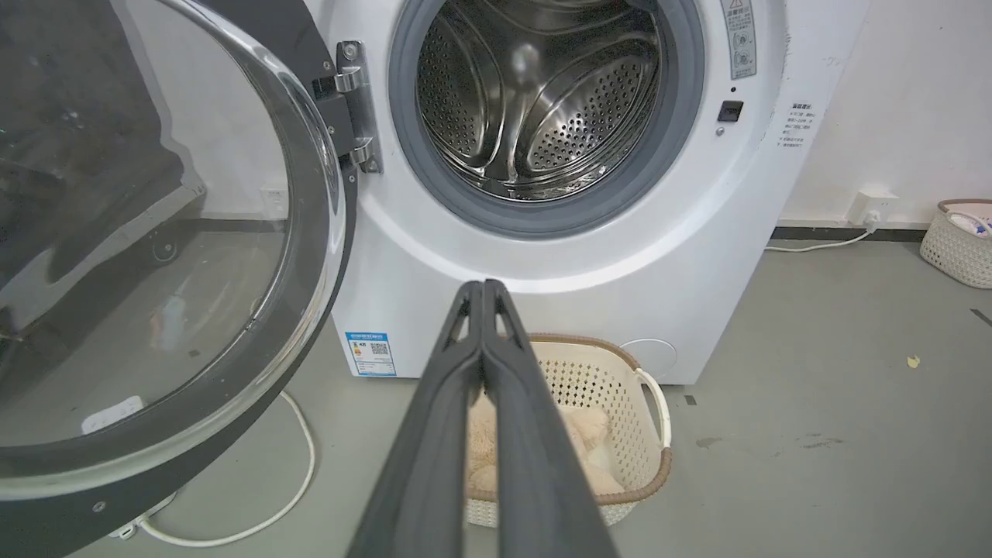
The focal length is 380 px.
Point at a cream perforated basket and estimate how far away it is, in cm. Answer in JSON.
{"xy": [594, 374], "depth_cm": 60.0}
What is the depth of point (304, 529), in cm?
50.9
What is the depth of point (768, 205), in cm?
45.0
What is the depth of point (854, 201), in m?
1.02
